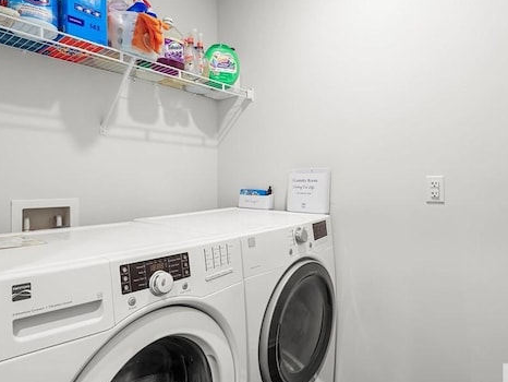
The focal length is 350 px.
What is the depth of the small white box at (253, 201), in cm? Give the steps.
Edge pixels: (238, 202), (273, 202)
Real size ≈ 19.9 cm
Size in pixels = 273 − 238 = 35 px
Depth = focal length × real size / size in pixels = 350 × 19.9 / 35 = 199.0 cm
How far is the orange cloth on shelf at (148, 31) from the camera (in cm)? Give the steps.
Edge pixels: (155, 16), (142, 52)
Real size ≈ 14.9 cm
Size in pixels = √((155 − 142)² + (52 − 16)²) = 38 px
Depth = focal length × real size / size in pixels = 350 × 14.9 / 38 = 137.2 cm
